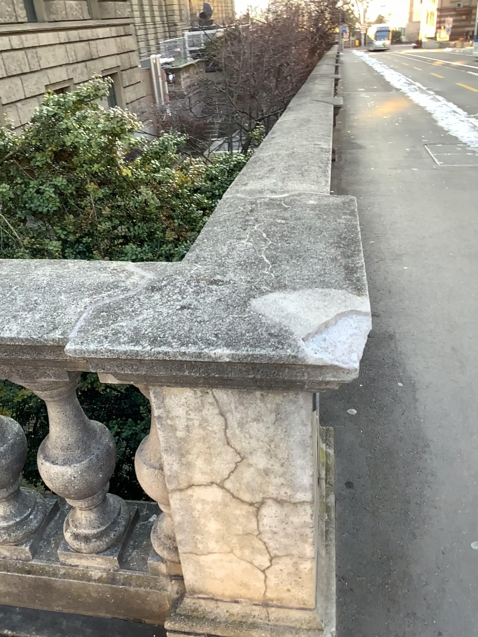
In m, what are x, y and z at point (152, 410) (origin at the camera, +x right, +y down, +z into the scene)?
(-0.19, 0.22, 1.16)

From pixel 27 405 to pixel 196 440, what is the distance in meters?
1.62

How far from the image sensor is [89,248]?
2727mm

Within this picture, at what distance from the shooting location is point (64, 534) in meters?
1.52

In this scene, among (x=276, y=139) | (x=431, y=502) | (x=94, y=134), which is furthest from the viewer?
(x=276, y=139)

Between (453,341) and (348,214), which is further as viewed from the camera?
(453,341)

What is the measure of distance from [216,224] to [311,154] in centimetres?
94

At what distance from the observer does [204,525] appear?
1.29 m

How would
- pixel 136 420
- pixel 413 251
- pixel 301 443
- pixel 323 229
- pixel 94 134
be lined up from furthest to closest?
pixel 413 251
pixel 94 134
pixel 136 420
pixel 323 229
pixel 301 443

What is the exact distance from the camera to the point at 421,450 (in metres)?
2.13

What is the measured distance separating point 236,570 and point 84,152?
1.96m

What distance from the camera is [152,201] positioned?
8.82 feet

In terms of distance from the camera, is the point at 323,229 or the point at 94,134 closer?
the point at 323,229

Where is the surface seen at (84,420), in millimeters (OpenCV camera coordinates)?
(-399, 284, 1369)

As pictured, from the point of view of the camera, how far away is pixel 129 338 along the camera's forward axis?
938 mm

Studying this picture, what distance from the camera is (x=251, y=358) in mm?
895

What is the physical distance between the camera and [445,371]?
2.62 meters

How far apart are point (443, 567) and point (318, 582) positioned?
0.49 m

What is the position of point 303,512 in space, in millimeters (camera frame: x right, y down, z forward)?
(152, 464, 1214)

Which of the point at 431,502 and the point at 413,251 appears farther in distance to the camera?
the point at 413,251

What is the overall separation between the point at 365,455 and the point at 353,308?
1.31 m

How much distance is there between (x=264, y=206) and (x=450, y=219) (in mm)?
3693

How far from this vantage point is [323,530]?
157 centimetres
